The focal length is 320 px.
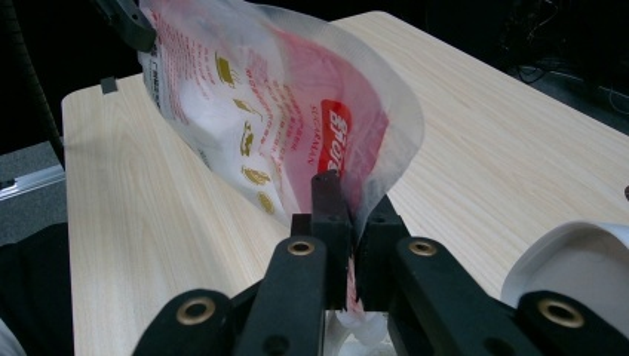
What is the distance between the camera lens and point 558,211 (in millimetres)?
314

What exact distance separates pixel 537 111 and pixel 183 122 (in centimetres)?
43.8

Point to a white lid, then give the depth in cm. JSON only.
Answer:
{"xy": [579, 273], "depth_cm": 11.1}

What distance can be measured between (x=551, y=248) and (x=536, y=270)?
0.047 ft

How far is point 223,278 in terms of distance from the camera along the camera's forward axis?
0.911 ft

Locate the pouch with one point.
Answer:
[282, 117]

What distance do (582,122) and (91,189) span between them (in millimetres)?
592

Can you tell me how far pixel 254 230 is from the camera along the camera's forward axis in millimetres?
309

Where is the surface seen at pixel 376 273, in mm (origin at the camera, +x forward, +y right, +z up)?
(80, 15, -24)

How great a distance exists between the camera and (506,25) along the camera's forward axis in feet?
4.602

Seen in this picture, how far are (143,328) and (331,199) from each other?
0.241 m

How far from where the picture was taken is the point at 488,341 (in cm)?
4.8

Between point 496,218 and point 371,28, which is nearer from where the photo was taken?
point 496,218

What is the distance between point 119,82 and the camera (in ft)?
1.653

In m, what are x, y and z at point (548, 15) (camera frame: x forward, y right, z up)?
(1.556, 1.138, 0.788)

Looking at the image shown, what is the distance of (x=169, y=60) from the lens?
183 millimetres

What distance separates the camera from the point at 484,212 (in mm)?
315

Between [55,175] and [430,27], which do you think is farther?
[430,27]

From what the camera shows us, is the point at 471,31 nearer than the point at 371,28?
No
